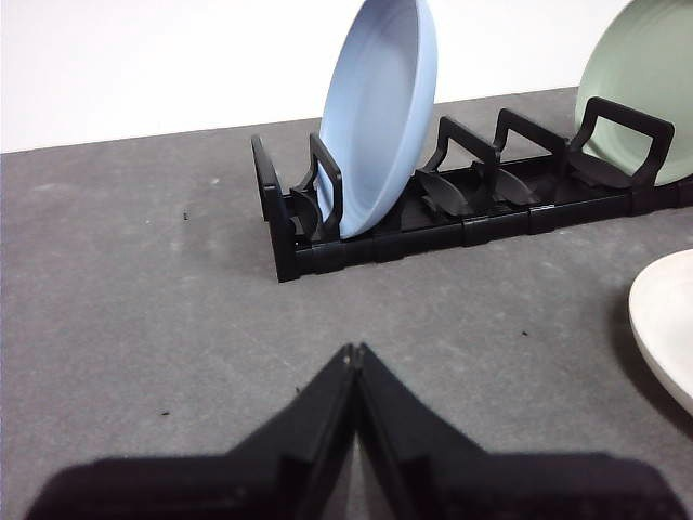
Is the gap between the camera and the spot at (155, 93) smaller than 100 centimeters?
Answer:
Yes
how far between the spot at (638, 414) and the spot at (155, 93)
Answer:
65.9 centimeters
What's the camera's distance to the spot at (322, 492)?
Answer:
8.1 centimeters
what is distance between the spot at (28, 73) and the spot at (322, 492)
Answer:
72.6 centimeters
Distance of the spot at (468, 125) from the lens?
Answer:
67.6 centimeters
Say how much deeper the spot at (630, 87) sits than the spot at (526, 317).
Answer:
16.6 centimeters
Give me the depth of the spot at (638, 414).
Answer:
26.0 centimeters
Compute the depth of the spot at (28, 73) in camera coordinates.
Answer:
61.9 centimeters
